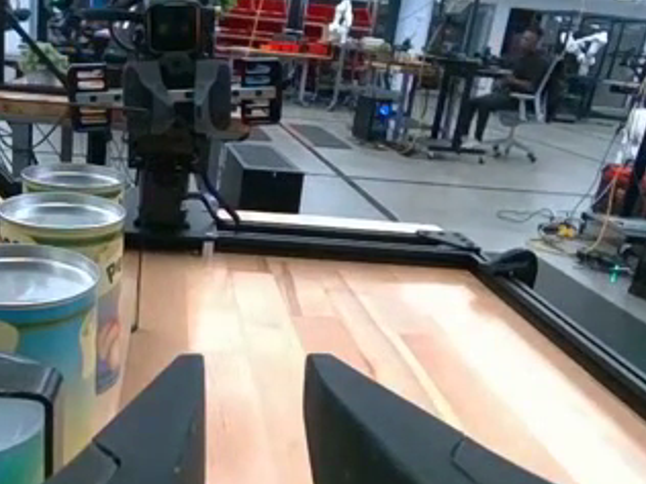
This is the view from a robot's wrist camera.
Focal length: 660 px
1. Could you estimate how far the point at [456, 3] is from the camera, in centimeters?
530.9cm
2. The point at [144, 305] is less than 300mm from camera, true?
No
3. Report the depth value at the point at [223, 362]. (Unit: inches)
19.9in
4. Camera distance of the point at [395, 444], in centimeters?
7.4cm
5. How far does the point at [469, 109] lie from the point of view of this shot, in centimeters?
536.8cm
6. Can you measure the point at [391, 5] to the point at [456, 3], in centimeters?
48.5cm
